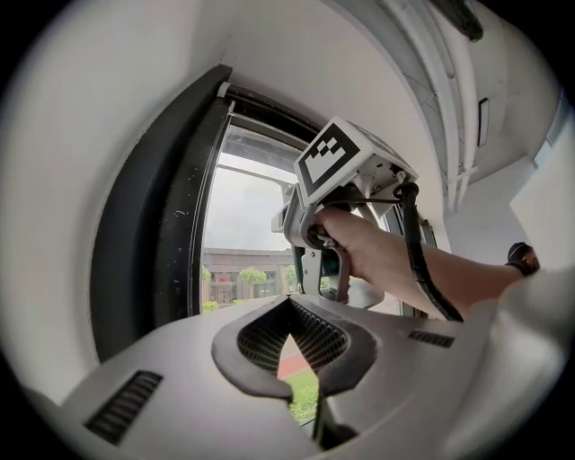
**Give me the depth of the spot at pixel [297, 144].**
0.375 metres, roughly.

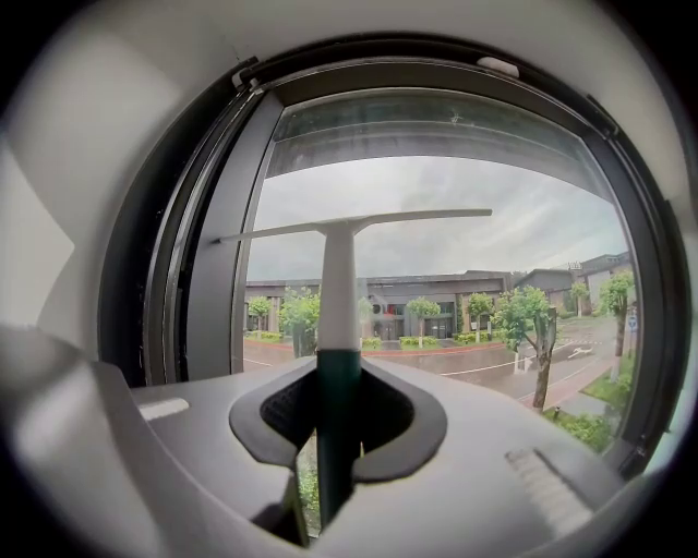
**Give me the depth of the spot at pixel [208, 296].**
0.131 metres, roughly.

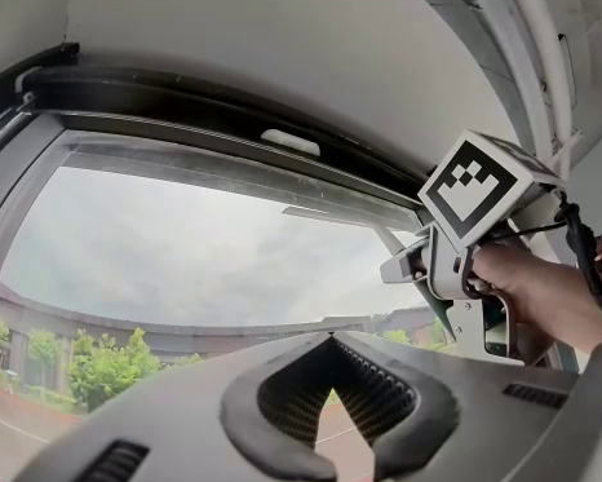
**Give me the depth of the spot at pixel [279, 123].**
0.229 metres, roughly.

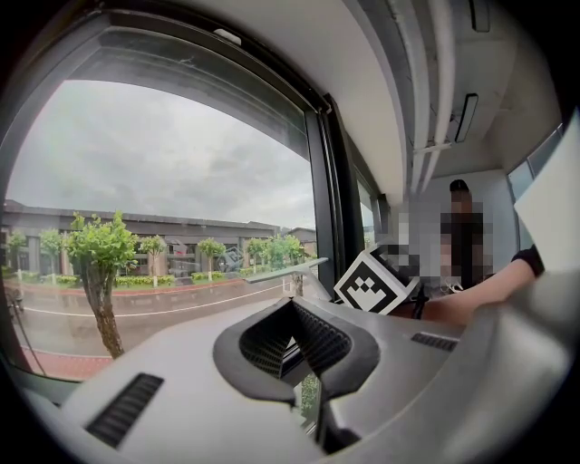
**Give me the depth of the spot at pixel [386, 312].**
0.105 metres, roughly.

